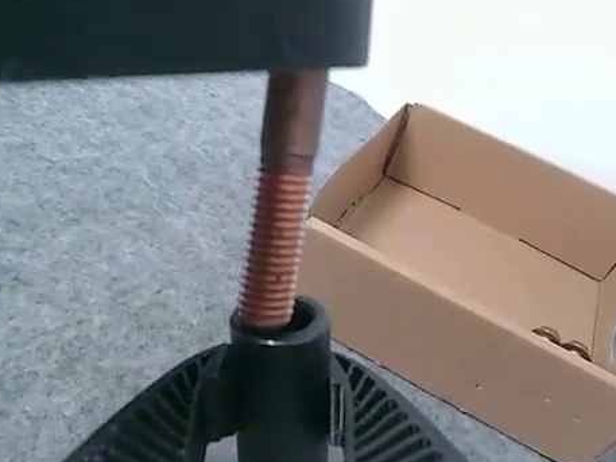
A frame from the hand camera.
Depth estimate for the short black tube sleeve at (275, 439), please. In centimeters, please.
approx. 11.9 cm
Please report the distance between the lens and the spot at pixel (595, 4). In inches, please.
approx. 16.8 in
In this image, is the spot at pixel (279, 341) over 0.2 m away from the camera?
no
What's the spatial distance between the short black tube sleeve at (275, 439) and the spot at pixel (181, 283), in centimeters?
approx. 23.6 cm
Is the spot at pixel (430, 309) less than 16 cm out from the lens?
no
